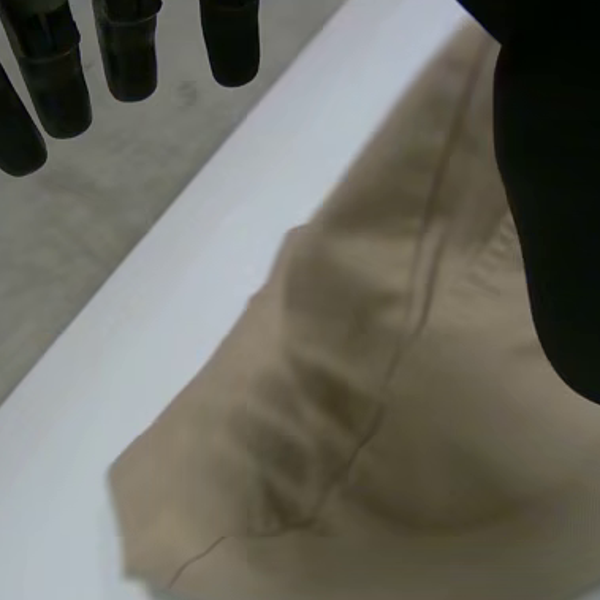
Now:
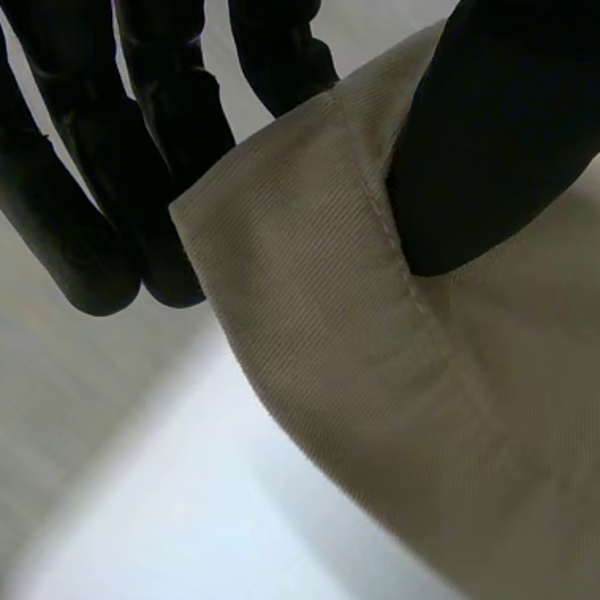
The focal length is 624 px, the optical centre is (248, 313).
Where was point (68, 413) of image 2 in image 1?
out of view
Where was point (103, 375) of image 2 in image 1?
out of view
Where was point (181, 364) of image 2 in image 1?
out of view
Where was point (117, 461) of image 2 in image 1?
out of view
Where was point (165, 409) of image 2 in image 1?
out of view
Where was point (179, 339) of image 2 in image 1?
out of view
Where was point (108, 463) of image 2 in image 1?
out of view
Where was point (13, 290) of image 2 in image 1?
out of view
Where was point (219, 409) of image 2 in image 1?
out of view
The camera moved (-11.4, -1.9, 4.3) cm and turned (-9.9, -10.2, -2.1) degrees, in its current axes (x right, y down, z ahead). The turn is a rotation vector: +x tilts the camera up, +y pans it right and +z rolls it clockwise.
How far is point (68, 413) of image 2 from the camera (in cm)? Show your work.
Match in image 1: out of view, so can't triangulate
Depth by eye ≈ 60.9 cm
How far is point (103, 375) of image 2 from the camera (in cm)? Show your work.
Match in image 1: out of view, so can't triangulate
Depth by eye ≈ 61.2 cm
